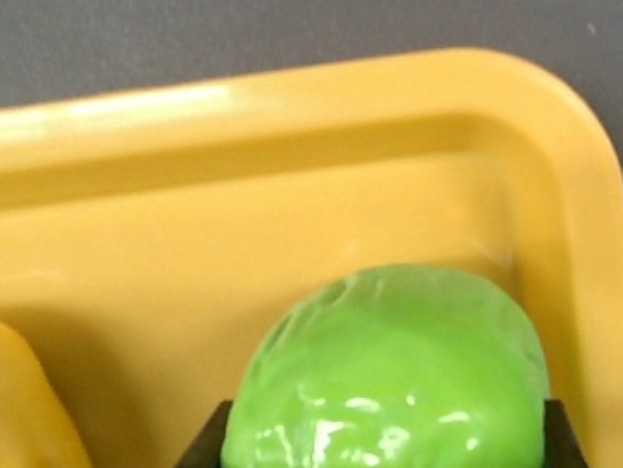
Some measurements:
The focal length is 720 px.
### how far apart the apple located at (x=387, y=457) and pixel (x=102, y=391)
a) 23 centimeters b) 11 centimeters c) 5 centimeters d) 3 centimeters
b)

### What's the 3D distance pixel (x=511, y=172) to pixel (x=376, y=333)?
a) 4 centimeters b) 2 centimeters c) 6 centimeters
c)

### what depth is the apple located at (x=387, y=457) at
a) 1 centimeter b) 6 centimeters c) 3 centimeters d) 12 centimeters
d)

